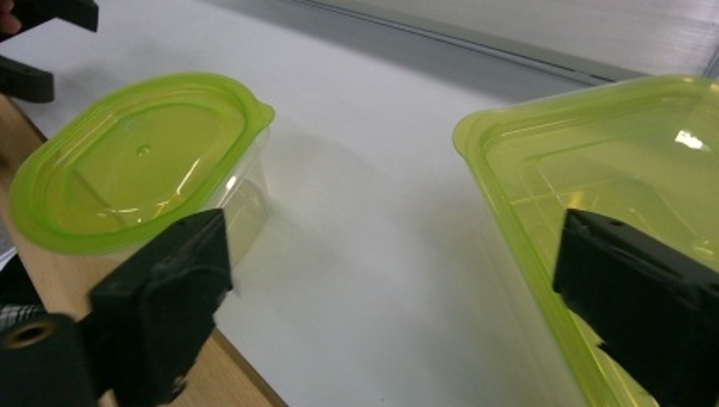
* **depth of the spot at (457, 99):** 24.3 cm
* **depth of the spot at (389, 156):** 22.0 cm
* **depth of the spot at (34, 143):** 27.3 cm
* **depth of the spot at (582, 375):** 13.5 cm
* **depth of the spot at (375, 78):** 26.9 cm
